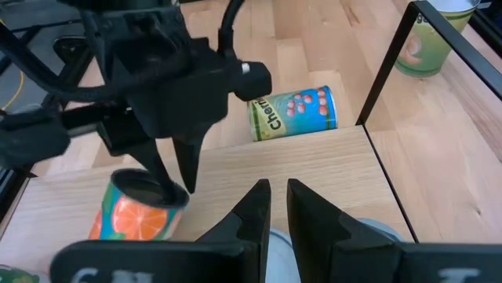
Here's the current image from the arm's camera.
### What does the can located at 293,113 measure across? Answer in cm. Just the number.
5.0

### How long is the can located at 293,113 physically? Answer in cm. Just the number.
9.7

